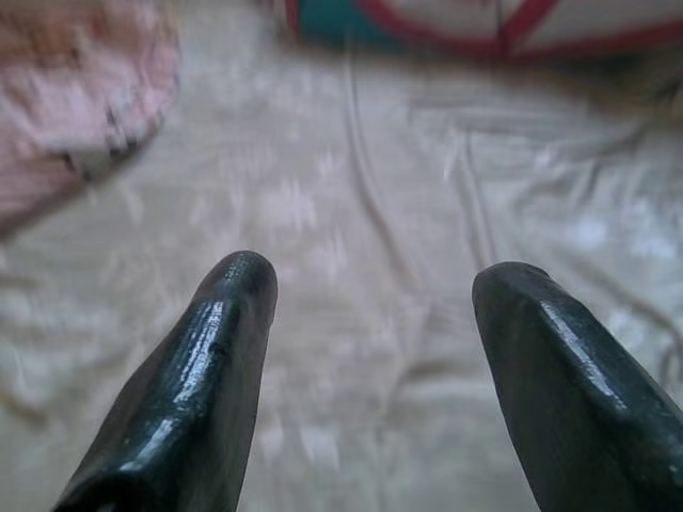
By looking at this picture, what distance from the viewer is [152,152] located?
64.2cm

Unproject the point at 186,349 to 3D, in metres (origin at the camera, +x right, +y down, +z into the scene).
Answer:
(-0.023, 0.014, 0.063)

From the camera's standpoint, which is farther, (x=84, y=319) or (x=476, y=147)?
(x=476, y=147)

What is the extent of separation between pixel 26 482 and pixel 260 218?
341 millimetres

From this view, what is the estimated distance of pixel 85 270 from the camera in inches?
19.27

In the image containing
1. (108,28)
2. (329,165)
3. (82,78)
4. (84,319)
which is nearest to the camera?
(84,319)

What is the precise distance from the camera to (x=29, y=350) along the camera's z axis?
419 millimetres

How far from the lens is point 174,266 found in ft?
1.620

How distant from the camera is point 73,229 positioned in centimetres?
53.2

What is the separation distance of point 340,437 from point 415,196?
328 millimetres

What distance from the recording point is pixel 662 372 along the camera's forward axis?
1.291 ft

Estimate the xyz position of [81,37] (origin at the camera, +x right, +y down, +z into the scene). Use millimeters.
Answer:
(-519, -438, 855)

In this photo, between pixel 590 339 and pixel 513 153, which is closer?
pixel 590 339

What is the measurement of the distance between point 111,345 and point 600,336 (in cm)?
45.3

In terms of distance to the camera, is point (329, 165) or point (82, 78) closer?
point (329, 165)

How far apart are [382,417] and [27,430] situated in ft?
1.004

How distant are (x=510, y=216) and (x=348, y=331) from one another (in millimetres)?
269

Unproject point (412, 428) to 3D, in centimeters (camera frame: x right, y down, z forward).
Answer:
(6.1, 14.7, 36.6)

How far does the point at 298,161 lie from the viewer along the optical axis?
24.65 inches

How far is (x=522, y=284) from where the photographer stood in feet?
0.273

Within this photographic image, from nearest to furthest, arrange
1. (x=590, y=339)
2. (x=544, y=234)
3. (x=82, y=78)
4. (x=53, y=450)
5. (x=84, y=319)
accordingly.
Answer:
(x=590, y=339) → (x=53, y=450) → (x=84, y=319) → (x=544, y=234) → (x=82, y=78)

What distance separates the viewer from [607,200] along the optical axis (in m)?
0.569

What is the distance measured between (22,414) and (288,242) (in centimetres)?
30.2
